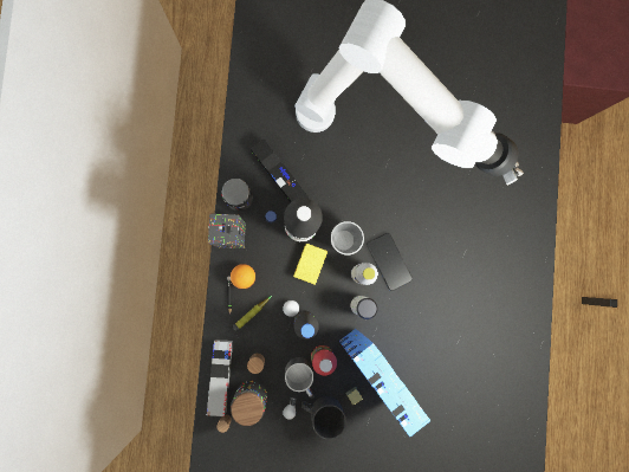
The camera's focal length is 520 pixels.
The can at (x=364, y=306) is at a depth of 1.29 m.
Between the spot at (x=186, y=319) and the phone at (x=389, y=262), the one lying at greater depth is the spot at (x=186, y=319).
The distance between the lens and the box at (x=219, y=377) is 1.35 m.
